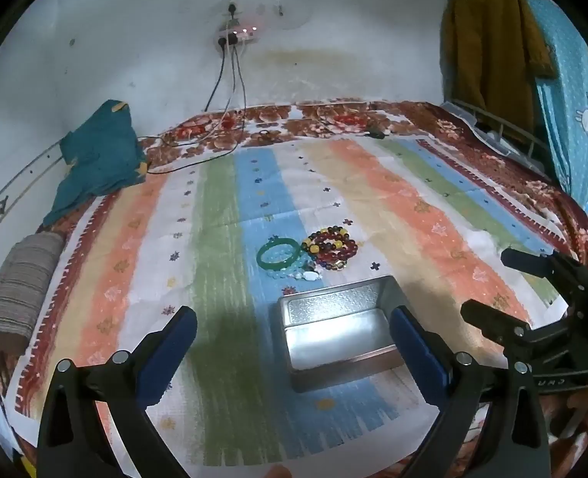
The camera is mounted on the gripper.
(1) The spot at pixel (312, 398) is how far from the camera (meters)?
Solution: Looks like 0.213 meters.
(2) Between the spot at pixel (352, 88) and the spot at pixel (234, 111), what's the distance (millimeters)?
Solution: They're about 590 millimeters apart.
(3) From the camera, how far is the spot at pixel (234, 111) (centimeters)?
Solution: About 93.3 centimeters.
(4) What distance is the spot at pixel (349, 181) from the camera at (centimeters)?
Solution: 56.5 centimeters.
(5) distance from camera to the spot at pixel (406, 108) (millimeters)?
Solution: Its depth is about 975 millimeters.
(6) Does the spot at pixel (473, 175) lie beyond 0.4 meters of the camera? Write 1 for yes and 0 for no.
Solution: 1
